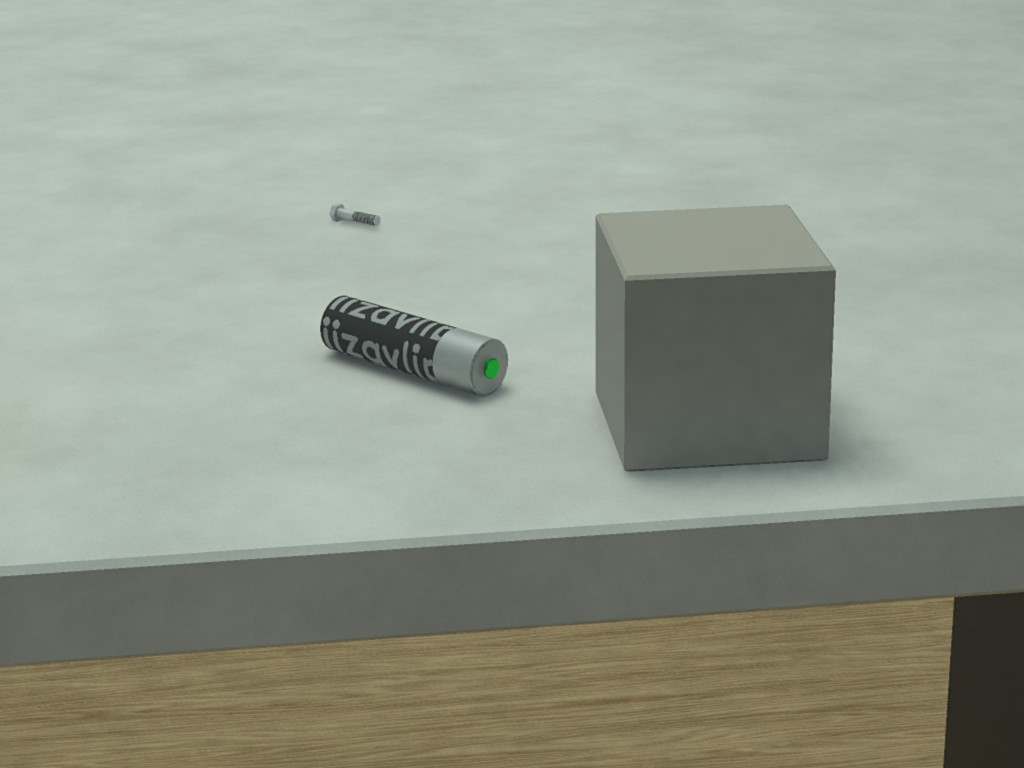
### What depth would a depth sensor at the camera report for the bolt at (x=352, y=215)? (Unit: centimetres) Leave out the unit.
86.2

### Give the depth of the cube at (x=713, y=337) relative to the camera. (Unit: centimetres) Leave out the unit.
63.3

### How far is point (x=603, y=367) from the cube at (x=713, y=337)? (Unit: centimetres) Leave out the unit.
5.5

